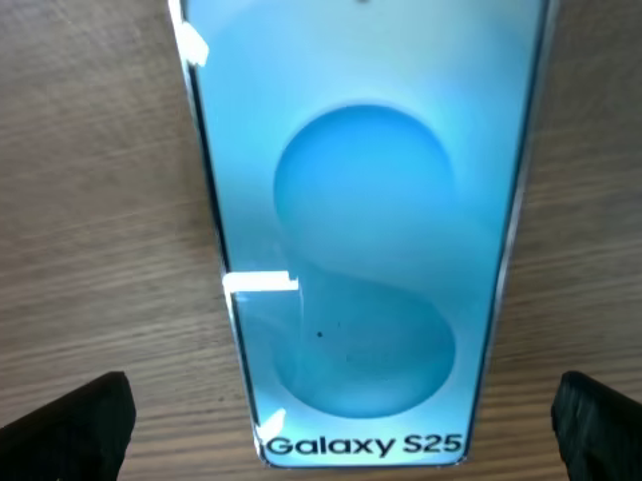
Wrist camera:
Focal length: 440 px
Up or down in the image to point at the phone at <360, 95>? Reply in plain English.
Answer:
To aim directly at the phone at <360, 95>, the end effector must shift, in its own camera frame, up.
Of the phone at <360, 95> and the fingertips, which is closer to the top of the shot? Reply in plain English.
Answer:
The phone at <360, 95> is closer to the top edge than the fingertips.
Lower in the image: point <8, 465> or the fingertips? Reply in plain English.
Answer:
In the image, point <8, 465> appears lower than the fingertips.
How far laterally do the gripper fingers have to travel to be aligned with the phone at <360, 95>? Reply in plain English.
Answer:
Seen from the wrist camera, the phone at <360, 95> is offset from the fingertips by 3 millimetres to the right.
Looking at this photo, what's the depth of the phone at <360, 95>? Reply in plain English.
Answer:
The distance from the camera to the phone at <360, 95> is 85 millimetres.
